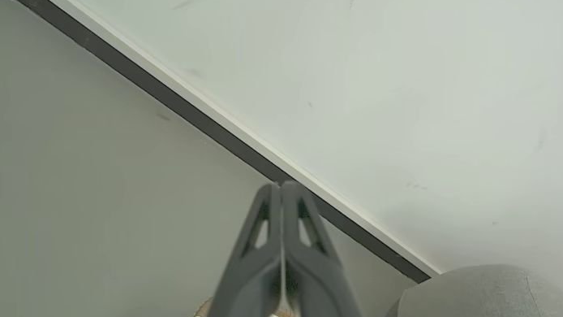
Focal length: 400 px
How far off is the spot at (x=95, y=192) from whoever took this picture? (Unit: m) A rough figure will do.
0.58 metres.

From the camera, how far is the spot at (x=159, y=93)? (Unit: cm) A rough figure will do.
77 centimetres.

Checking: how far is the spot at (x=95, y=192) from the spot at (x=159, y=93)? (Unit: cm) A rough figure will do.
26 centimetres.

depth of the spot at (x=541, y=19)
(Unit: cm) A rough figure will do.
60 centimetres.

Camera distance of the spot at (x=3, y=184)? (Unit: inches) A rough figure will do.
20 inches.

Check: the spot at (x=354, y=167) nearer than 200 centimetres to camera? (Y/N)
Y.

